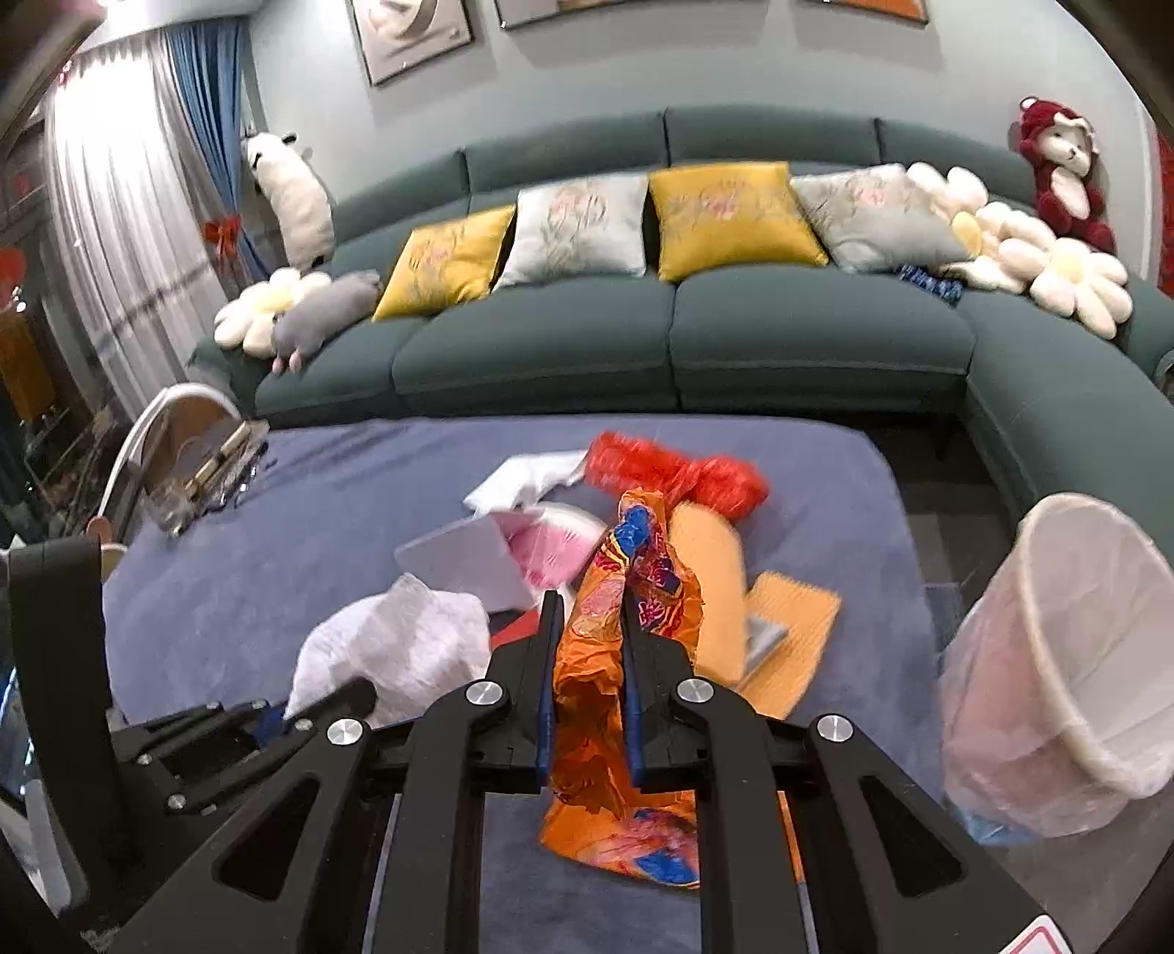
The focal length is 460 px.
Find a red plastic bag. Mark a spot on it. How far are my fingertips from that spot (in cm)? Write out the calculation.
Where the fingertips would meet: pixel (593, 617), depth ≈ 12.9 cm
Red plastic bag: pixel (727, 485), depth ≈ 35.8 cm
Forward = object depth − fingertip depth = 35.8 − 12.9 = 22.9 cm
Right of the fingertips ≈ 11.0 cm
Down from the fingertips ≈ -4.2 cm
Distance = √(forward² + right² + down²) = √(22.9² + 11.0² + (-4.2)²) = 25.7 cm
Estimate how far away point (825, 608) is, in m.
0.286
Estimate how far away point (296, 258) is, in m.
1.573
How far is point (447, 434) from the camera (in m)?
0.585
